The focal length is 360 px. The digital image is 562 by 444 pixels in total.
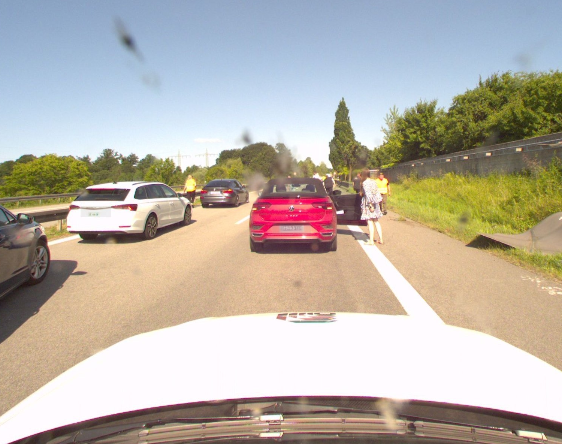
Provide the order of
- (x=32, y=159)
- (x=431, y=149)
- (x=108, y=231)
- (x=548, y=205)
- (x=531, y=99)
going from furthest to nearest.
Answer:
(x=32, y=159) → (x=431, y=149) → (x=531, y=99) → (x=548, y=205) → (x=108, y=231)

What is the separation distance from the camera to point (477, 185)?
15829 mm

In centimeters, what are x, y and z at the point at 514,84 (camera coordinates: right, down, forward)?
(1308, -755, 1877)

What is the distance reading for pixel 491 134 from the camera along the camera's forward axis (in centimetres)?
1752

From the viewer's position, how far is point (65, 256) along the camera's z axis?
7726 millimetres

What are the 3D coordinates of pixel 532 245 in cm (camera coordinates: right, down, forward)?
(531, 49, 749)

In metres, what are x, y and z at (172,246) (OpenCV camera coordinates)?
(-2.47, 0.51, 8.64)

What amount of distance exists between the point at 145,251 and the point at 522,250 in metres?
7.56

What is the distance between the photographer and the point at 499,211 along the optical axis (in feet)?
36.9

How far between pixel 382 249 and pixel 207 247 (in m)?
3.78

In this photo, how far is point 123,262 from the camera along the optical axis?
700 cm

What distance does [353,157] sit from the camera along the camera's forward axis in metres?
53.5

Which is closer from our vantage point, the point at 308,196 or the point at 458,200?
the point at 308,196

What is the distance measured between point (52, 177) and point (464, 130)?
41891mm

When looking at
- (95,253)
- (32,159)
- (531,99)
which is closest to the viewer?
(95,253)

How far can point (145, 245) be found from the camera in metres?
8.76

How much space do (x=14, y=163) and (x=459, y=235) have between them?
47.9m

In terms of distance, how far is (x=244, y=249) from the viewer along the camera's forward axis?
760 cm

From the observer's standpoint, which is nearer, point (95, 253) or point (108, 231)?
point (95, 253)

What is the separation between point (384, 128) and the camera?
41.9m

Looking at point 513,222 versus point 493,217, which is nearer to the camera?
point 513,222

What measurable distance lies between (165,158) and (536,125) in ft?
224

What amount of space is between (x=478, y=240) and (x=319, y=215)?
152 inches
